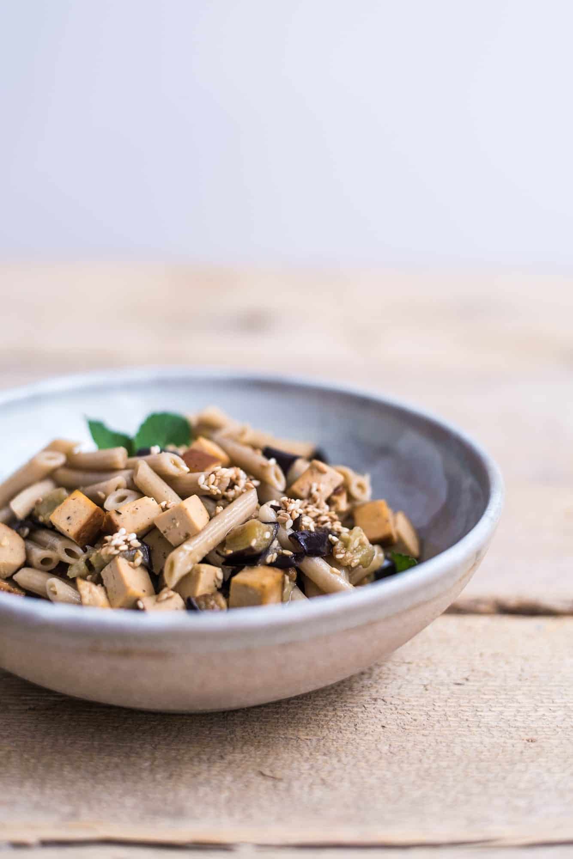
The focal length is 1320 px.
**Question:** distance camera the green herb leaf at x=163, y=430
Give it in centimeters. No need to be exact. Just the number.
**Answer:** 60

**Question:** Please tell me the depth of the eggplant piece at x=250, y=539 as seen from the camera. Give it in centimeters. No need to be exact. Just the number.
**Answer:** 49

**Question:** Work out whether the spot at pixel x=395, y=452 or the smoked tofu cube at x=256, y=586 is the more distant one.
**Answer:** spot at pixel x=395, y=452

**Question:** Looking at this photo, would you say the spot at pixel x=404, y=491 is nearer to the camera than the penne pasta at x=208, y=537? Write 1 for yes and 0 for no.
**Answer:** 0

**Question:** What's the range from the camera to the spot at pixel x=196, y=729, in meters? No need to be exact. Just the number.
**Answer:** 0.47

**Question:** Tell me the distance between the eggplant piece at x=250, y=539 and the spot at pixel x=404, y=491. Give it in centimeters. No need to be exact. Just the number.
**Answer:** 13

